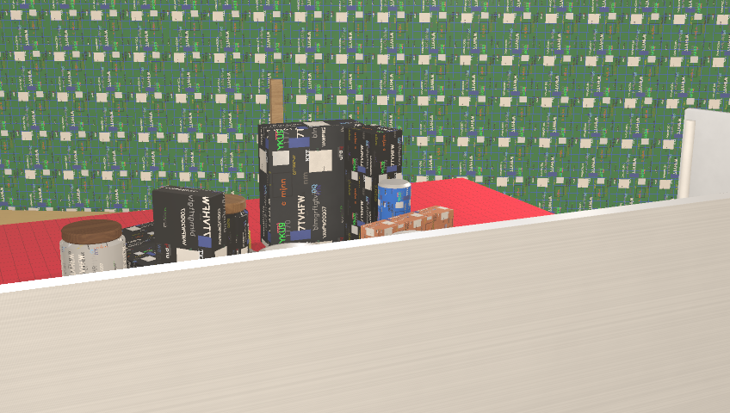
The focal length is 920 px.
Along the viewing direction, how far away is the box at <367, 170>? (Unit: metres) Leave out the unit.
1.49
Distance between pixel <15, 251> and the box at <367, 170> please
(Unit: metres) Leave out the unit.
0.61
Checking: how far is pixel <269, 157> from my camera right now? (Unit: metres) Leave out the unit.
1.52
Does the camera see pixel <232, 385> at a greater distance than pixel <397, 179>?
no
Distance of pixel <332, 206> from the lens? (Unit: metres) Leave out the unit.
1.58
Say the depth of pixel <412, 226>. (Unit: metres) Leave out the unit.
1.42
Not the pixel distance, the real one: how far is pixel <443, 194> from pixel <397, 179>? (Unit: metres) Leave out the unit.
0.48
